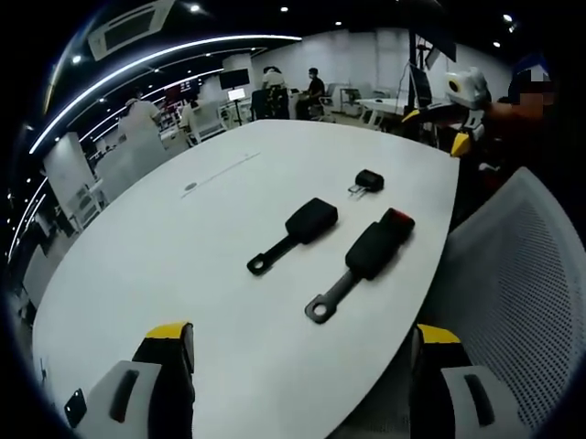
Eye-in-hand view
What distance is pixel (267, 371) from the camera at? The camera is 163 millimetres from pixel (267, 371).
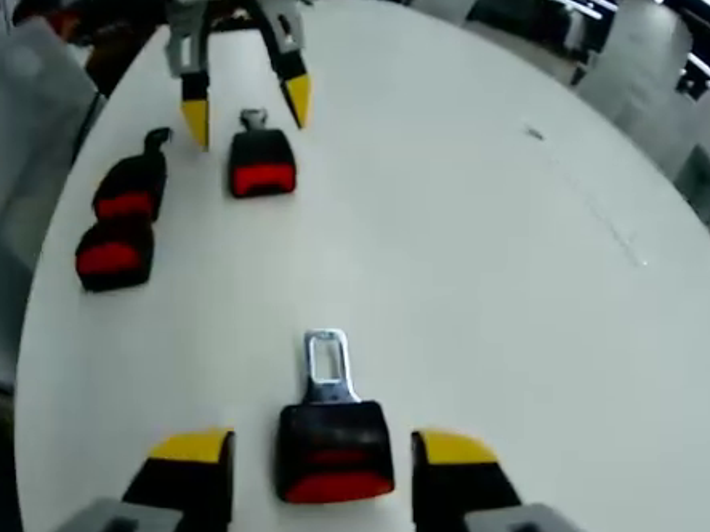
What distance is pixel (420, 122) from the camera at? The camera is 381 millimetres from pixel (420, 122).
